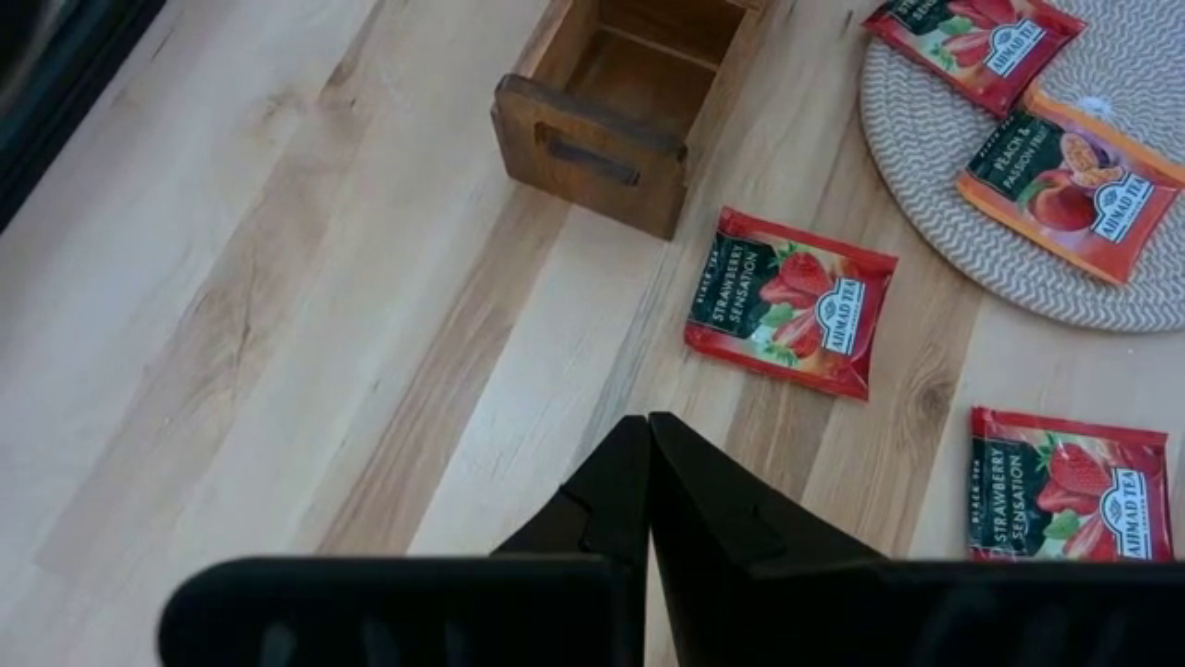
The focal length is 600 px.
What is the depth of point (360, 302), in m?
0.252
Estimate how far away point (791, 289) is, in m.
0.245
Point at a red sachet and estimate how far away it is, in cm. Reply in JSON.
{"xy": [985, 43], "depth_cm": 26.2}
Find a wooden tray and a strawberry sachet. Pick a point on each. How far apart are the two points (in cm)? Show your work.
Wooden tray: at (598, 71), depth ≈ 27.2 cm
Strawberry sachet: at (791, 289), depth ≈ 24.5 cm
Gap across the image ≈ 12.8 cm
Depth gap = 27.2 − 24.5 = 2.7 cm
Distance = √(gap across the image² + depth gap²) = √(12.8² + 2.7²) = 13.1 cm
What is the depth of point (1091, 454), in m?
0.229
